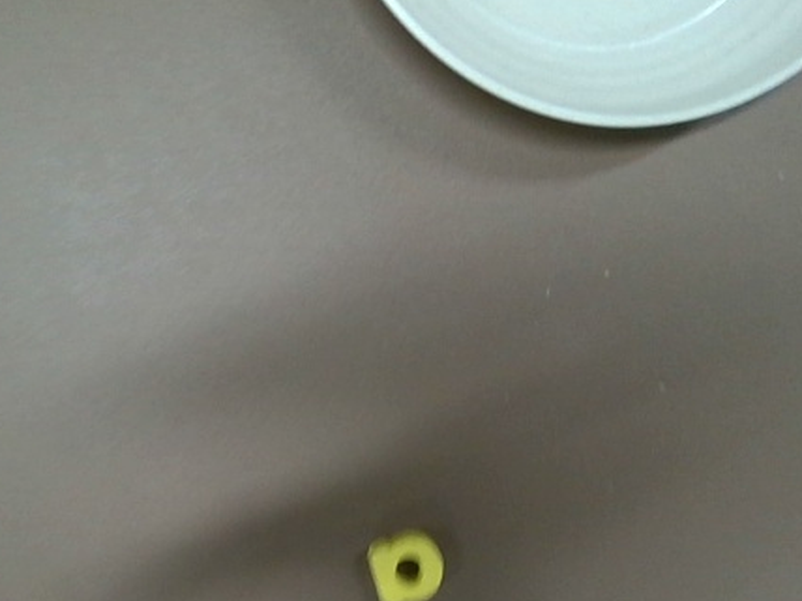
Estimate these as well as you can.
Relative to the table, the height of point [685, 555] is 0.0 cm.
